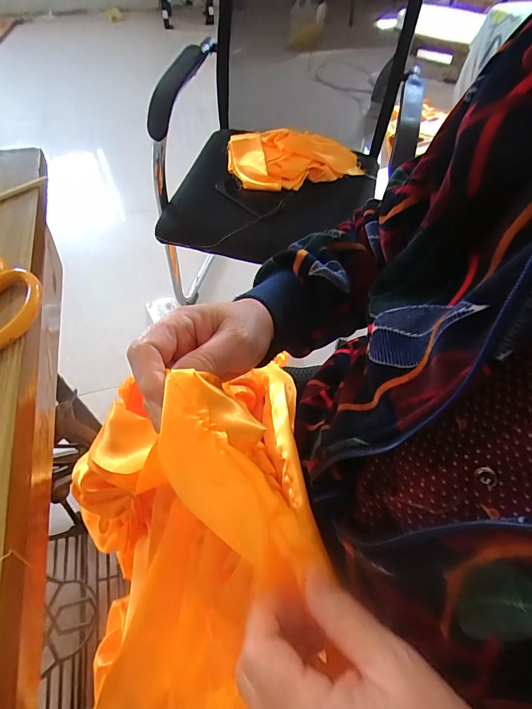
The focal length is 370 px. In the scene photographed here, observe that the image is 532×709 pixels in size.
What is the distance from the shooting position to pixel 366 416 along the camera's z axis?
249 millimetres

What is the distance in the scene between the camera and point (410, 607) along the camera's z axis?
22.5 centimetres

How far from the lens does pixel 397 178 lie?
0.33 m

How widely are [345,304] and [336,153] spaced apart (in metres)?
0.77

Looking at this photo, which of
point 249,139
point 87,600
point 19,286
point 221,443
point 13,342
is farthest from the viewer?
point 249,139

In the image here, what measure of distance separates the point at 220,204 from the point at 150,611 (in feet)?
2.46

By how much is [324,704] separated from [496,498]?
5.18 inches

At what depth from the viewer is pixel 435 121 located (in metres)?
1.98

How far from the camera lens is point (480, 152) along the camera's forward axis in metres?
0.20

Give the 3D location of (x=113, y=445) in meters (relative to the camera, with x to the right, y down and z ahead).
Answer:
(-0.181, 0.109, 0.440)

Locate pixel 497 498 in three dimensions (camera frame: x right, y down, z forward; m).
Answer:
(0.127, 0.079, 0.202)

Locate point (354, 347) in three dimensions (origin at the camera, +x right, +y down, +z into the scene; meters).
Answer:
(0.103, -0.008, 0.429)

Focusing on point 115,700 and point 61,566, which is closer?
point 115,700

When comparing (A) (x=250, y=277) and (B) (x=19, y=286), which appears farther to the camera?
(A) (x=250, y=277)

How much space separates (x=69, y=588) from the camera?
74.7 cm

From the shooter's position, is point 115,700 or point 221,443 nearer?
point 221,443

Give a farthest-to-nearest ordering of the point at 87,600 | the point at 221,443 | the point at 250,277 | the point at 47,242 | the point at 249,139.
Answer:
the point at 250,277 > the point at 249,139 > the point at 87,600 > the point at 47,242 > the point at 221,443

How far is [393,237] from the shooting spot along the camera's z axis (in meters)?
0.31

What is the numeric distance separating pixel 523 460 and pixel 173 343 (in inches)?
7.80

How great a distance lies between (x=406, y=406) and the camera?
213 millimetres

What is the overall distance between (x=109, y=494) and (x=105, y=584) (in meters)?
0.45

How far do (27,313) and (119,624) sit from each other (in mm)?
512

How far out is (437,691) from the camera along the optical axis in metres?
0.16
